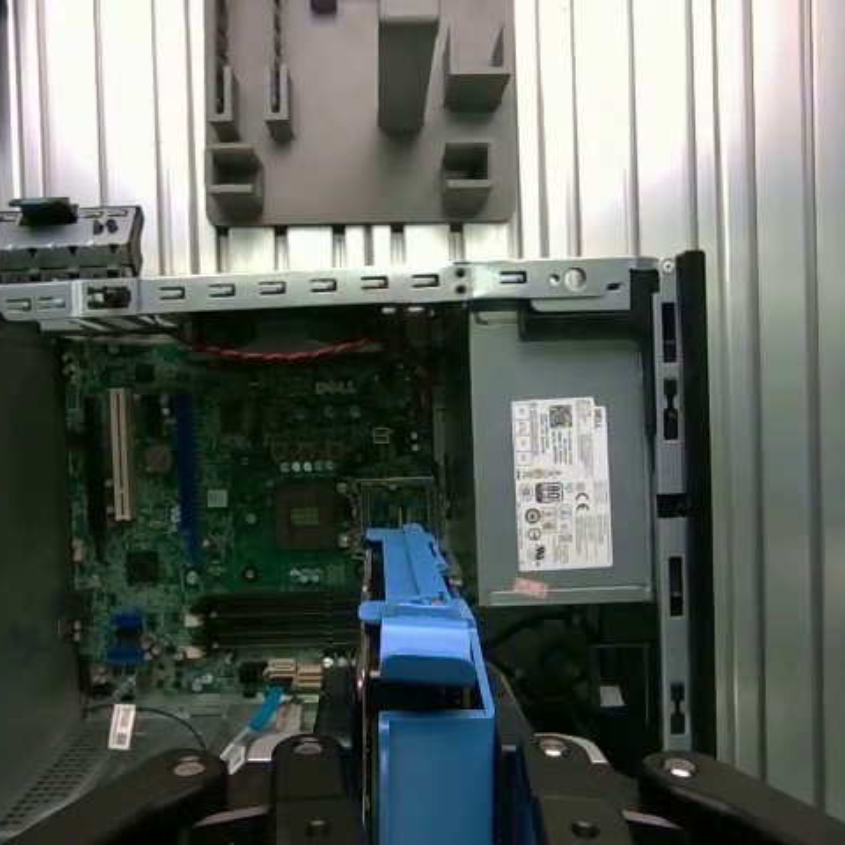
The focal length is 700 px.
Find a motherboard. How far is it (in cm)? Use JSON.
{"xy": [231, 483], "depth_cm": 45.9}
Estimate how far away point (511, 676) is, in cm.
46.6
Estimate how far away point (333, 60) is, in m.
0.462
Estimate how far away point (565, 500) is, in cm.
31.5
